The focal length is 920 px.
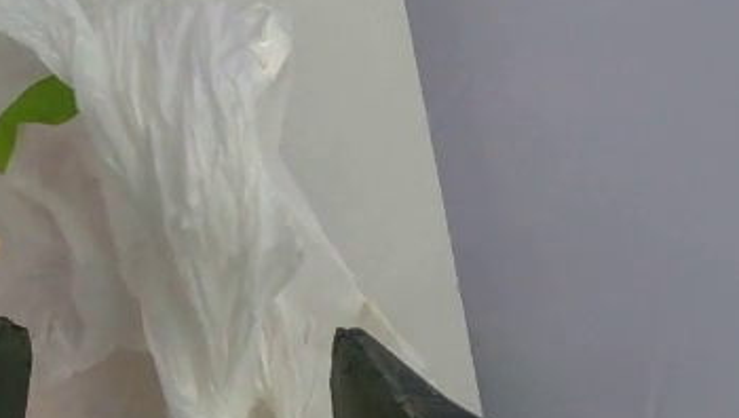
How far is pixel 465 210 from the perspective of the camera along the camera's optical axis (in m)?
0.731

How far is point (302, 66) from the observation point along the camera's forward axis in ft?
1.775

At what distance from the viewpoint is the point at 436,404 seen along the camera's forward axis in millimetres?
108

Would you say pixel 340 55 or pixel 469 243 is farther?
pixel 469 243

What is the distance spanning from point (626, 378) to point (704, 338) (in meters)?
0.065

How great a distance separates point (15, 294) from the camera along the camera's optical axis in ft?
0.712

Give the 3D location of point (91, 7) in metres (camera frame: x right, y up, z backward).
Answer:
(-0.058, 0.042, -0.186)

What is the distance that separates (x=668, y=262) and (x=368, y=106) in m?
0.242

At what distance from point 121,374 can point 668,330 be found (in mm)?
530

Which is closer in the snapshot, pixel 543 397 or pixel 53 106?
pixel 53 106

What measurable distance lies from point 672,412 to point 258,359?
54.6cm

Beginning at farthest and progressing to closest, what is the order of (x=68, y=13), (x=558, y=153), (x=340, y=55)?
1. (x=558, y=153)
2. (x=340, y=55)
3. (x=68, y=13)

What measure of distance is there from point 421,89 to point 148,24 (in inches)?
21.39

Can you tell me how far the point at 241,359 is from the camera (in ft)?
0.713

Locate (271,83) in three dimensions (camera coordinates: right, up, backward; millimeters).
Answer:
(-23, 28, -206)

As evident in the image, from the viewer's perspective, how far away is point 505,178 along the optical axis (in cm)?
70.9

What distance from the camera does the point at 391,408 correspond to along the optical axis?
0.344 ft

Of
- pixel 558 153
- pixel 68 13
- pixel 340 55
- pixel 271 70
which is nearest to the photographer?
pixel 68 13

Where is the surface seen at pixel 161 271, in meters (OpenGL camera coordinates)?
(-0.047, -0.014, -0.201)

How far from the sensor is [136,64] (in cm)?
18.3

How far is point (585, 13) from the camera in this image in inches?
25.80

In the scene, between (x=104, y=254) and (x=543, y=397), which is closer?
(x=104, y=254)

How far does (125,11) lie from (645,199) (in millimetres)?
542
